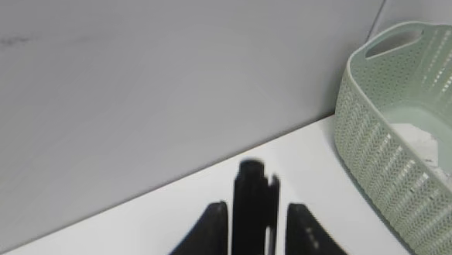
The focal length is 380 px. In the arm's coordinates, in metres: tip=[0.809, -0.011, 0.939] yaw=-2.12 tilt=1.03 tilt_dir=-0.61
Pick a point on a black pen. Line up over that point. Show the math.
Black pen: pixel (251, 228)
Going straight down, the gripper lands at: (255, 228)
Gap right in the image ≈ -0.002 m
Gap up in the image ≈ -0.004 m
Image right, in the arm's axes = (cos(yaw), sin(yaw)) = (cos(-2.12), sin(-2.12)) = (-0.522, -0.853)
Image up, in the arm's axes = (-sin(yaw), cos(yaw)) = (0.853, -0.522)
Move = gap right · image right + gap up · image up = -0.002 · (-0.522, -0.853) + (-0.004) · (0.853, -0.522) = (-0.002, 0.004) m
Goal = tip + move = (0.809, -0.011) + (-0.002, 0.004) = (0.807, -0.007) m
Length of the move = √((-0.002)² + 0.004²) = 0.004 m
Lined up already (within 0.02 m)? 0.004 < 0.02, so yes
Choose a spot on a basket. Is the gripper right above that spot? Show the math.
Basket: pixel (402, 181)
Going straight down, the gripper lands at: (255, 228)
Gap right in the image ≈ 0.107 m
Gap up in the image ≈ 0.076 m
Image right, in the arm's axes = (cos(yaw), sin(yaw)) = (cos(-2.12), sin(-2.12)) = (-0.522, -0.853)
Image up, in the arm's axes = (-sin(yaw), cos(yaw)) = (0.853, -0.522)
Move = gap right · image right + gap up · image up = 0.107 · (-0.522, -0.853) + 0.076 · (0.853, -0.522) = (0.009, -0.131) m
Goal = tip + move = (0.809, -0.011) + (0.009, -0.131) = (0.818, -0.142) m
Length of the move = √(0.009² + (-0.131)²) = 0.131 m
Lined up (within 0.02 m)? 0.131 ≥ 0.02, so no
